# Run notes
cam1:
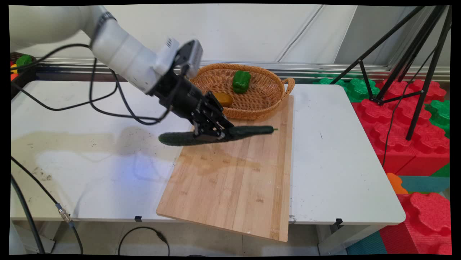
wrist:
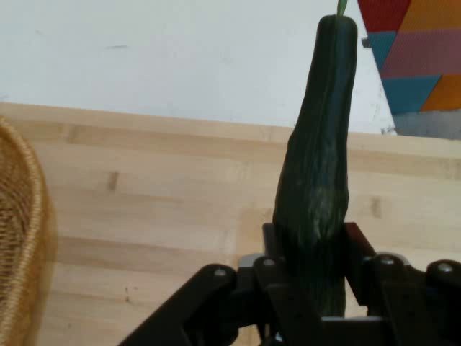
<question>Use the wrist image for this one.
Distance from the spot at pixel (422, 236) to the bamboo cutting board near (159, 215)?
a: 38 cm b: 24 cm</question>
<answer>b</answer>
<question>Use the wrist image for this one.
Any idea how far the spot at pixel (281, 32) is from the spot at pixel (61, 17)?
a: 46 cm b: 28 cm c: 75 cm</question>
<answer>b</answer>
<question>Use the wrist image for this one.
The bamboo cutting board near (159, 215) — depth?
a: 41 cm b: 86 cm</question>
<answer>a</answer>
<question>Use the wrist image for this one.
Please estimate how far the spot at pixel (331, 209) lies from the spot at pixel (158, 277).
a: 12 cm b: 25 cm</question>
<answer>b</answer>
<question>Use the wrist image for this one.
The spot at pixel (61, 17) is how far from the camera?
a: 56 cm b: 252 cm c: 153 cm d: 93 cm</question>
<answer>a</answer>
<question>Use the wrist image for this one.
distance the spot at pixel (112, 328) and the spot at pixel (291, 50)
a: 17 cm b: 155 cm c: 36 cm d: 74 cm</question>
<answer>c</answer>
